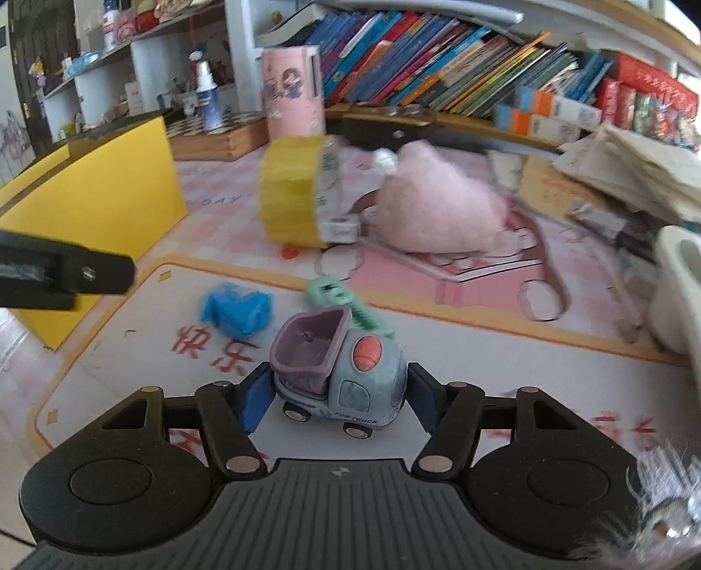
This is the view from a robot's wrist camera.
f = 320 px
- In this picture, how far from the camera is point (125,151)? Write numbers in words.
- twenty-three centimetres
- How far is the small blue toy truck seen at (338,377) from me, looking through this camera? Write numbers in words.
- eleven centimetres
- Distance between the small blue toy truck seen at (338,377) and point (586,415) please
Write numbers in words.
- fifteen centimetres
- Need depth of point (208,54) from the camera. Write numbers in words.
- seventy-two centimetres
- Out of point (63,229) and point (267,26), which is closer in?
- point (63,229)
- What's the additional depth of point (425,303) compared with point (586,415)? Write numbers in words.
- seven centimetres
